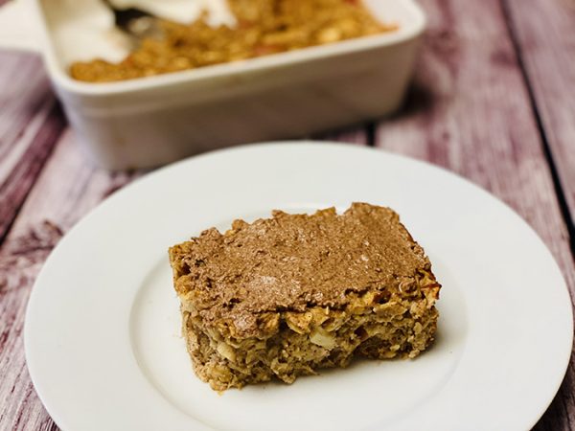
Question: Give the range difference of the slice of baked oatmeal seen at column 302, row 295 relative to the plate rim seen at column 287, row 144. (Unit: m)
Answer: Around -0.099 m.

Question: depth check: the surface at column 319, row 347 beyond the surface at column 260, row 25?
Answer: No.

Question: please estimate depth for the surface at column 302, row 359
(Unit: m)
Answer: Around 0.377 m.

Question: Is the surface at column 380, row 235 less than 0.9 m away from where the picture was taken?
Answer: Yes.

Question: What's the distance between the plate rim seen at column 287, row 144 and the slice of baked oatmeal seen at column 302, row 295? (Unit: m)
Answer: Around 0.115 m.

